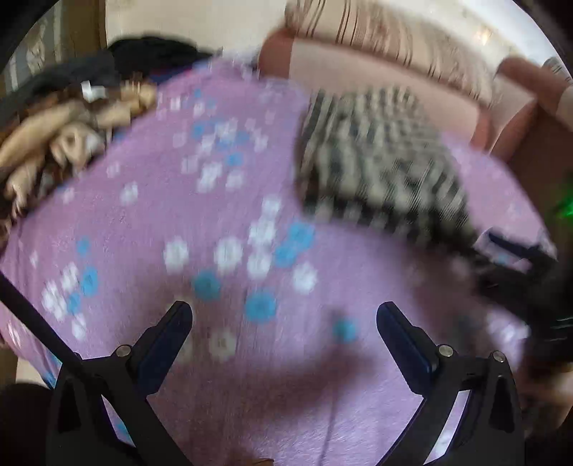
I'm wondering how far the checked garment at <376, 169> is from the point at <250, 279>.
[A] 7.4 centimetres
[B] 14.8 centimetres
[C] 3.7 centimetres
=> B
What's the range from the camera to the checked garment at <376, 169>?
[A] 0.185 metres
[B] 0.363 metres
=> A
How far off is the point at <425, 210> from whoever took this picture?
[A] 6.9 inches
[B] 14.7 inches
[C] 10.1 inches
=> A
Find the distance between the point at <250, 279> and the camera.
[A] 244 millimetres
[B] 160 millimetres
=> B
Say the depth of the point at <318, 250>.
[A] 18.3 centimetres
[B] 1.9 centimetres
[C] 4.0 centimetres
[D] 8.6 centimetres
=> A
